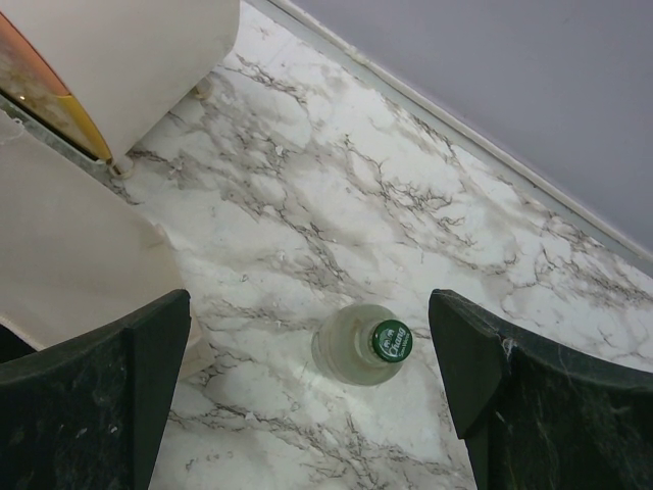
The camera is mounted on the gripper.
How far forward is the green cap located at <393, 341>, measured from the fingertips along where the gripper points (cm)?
3.3
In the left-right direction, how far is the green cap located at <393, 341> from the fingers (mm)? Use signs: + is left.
-48
